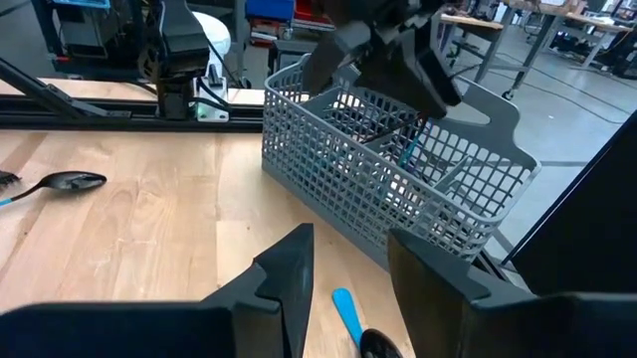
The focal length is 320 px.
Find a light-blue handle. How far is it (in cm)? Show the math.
Position in the image: (341, 296)
Edge pixels: (337, 289), (361, 336)
Apparent size = sqrt((361 - 337)**2 + (336 - 289)**2) = 53 px
Physical size ~ 5.1 cm
Distance from the camera = focal length * physical size / apparent size = 320 * 5.1 / 53 = 30.8 cm
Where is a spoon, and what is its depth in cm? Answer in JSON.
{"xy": [65, 180], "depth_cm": 37.8}
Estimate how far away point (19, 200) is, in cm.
36.4
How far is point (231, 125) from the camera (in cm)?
55.1
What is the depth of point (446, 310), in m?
0.07
